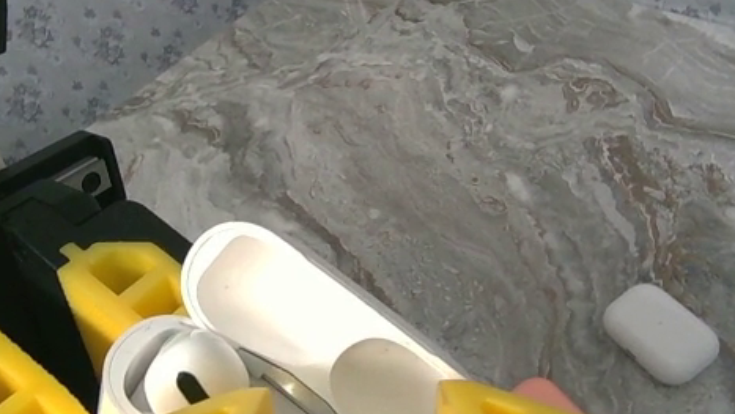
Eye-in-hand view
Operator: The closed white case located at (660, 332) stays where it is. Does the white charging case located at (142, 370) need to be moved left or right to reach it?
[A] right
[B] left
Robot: [A] right
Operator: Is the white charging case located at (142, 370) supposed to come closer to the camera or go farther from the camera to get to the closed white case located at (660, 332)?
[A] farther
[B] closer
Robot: [A] farther
